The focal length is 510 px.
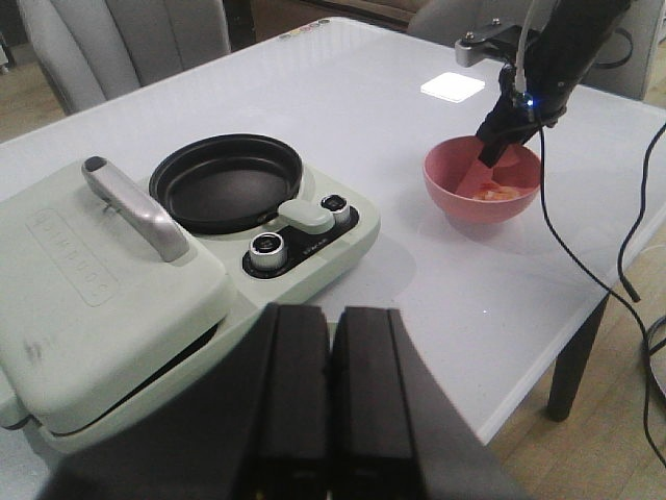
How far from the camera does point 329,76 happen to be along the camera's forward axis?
920 millimetres

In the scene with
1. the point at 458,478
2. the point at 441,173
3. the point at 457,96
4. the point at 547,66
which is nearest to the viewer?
the point at 458,478

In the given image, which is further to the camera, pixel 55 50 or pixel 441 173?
pixel 55 50

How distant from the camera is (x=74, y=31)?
1182 mm

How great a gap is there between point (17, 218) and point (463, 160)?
0.485m

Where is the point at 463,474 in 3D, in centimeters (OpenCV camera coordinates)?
(1.6, 3.1, 6.5)

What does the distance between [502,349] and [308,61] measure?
694 millimetres

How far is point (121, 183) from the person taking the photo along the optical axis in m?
0.426

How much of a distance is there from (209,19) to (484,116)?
0.848 metres

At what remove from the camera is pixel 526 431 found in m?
1.227

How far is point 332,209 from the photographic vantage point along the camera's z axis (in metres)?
0.504

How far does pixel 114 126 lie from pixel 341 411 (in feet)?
2.732

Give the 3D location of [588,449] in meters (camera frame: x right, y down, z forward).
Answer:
(0.588, 0.514, 1.189)

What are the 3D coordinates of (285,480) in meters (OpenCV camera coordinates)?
(-0.007, 0.034, 0.070)

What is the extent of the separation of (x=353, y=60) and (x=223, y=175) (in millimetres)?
473

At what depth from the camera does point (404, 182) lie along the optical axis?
0.667 meters

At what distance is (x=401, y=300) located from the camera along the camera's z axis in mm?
514

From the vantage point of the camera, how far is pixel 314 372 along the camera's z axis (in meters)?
0.089

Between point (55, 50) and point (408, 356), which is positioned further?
point (55, 50)

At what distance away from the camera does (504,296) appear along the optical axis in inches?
20.18

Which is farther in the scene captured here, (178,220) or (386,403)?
(178,220)

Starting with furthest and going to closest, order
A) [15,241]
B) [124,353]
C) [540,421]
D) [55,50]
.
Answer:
1. [540,421]
2. [55,50]
3. [15,241]
4. [124,353]

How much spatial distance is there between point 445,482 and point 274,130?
0.751 m
